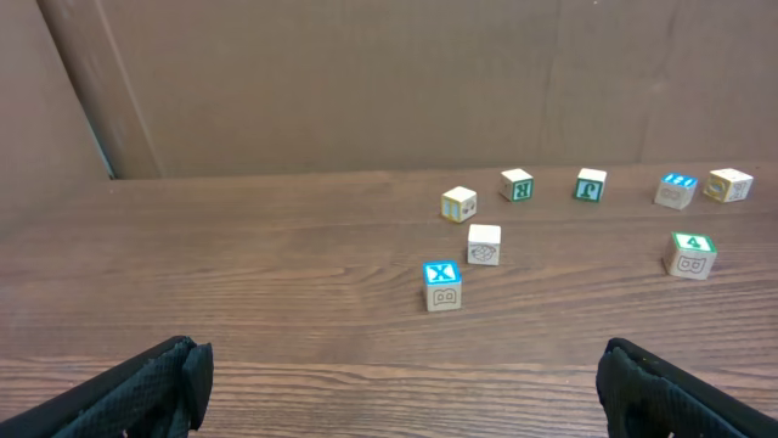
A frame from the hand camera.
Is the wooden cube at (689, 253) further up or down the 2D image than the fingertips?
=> The wooden cube at (689, 253) is further up in the 2D image.
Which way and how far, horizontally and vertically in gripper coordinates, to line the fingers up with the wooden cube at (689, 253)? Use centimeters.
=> In the gripper frame, pointing the fingers straight at the wooden cube at (689, 253) calls for a shift of 26.9 centimeters to the right and 11.0 centimeters down.
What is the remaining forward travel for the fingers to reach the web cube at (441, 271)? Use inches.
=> Still 8.7 inches.
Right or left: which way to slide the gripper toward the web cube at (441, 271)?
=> It's right for the web cube at (441, 271).
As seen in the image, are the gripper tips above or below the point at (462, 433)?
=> The gripper tips appear above the point at (462, 433) in the image.
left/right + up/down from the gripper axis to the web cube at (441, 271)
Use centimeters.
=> In gripper coordinates, pointing the fingers straight at the web cube at (441, 271) calls for a shift of 4.5 centimeters to the right and 12.1 centimeters down.
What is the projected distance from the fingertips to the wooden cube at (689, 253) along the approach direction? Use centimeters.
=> Close to 23.3 centimeters.
